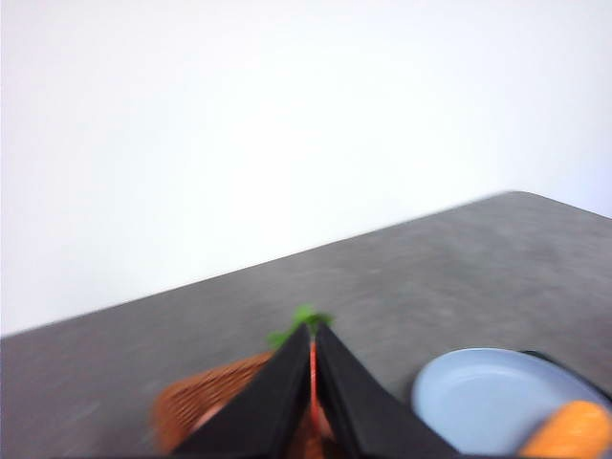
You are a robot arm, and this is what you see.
Operator: Which sits closer to the camera, the plate at (497, 403) or the corn at (574, 433), in this frame?
Robot: corn
Operator: What's the camera depth reading for the spot at pixel (292, 316)? In mm, please. Digits only.
Robot: 656
Operator: Quick one: depth of the basket at (206, 403)? In mm, please. Digits only.
Robot: 452
Operator: Which is the far one, the spot at pixel (212, 398) or the spot at pixel (321, 166)?
Robot: spot at pixel (321, 166)
